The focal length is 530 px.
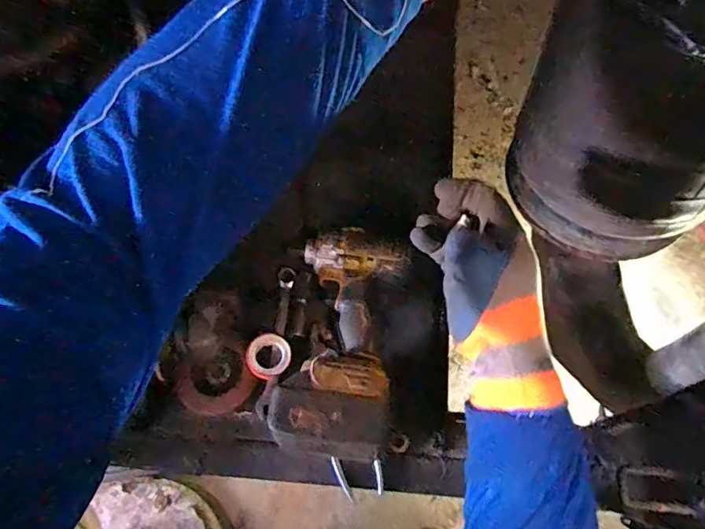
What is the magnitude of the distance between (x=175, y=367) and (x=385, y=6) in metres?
0.427

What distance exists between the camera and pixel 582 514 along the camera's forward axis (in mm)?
345

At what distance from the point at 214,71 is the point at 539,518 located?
337mm

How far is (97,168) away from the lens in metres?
0.228

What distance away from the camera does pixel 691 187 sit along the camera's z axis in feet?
1.510

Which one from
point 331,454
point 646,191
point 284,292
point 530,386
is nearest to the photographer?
point 530,386

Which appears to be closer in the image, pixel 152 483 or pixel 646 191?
pixel 646 191

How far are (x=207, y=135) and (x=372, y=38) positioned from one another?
0.095 meters

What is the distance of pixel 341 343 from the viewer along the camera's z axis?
1.819ft

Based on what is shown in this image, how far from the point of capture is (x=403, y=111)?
0.643 metres

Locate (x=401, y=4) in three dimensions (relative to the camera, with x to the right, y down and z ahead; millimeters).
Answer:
(24, -127, 258)

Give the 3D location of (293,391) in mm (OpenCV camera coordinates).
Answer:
(-56, 121, 501)

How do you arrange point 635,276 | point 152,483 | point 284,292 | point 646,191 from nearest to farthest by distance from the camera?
1. point 646,191
2. point 284,292
3. point 152,483
4. point 635,276

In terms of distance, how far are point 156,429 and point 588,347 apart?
50.9 cm

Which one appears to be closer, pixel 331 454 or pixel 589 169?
pixel 589 169

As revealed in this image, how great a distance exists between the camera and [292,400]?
1.636ft

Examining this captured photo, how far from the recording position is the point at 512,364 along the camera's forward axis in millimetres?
353

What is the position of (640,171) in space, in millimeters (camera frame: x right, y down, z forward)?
(257, -83, 470)

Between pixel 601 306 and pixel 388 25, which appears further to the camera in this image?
pixel 601 306

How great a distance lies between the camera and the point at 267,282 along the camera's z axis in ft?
1.999

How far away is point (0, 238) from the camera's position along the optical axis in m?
0.224

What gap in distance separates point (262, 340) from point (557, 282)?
0.374m

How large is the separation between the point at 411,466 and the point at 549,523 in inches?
8.50
